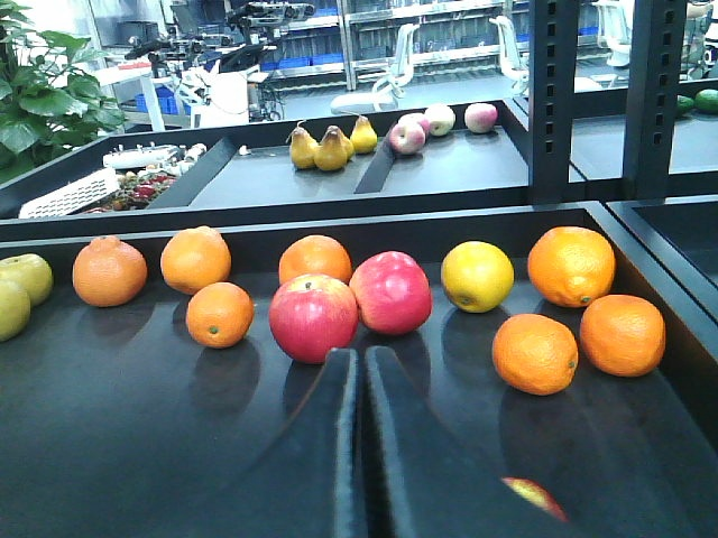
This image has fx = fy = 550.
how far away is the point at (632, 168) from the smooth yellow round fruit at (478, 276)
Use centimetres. approximately 32.6 centimetres
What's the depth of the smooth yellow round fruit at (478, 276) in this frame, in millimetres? approximately 632 millimetres
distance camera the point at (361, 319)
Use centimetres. approximately 62.4 centimetres
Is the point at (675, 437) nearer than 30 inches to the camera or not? yes
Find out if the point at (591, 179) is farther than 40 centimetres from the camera yes
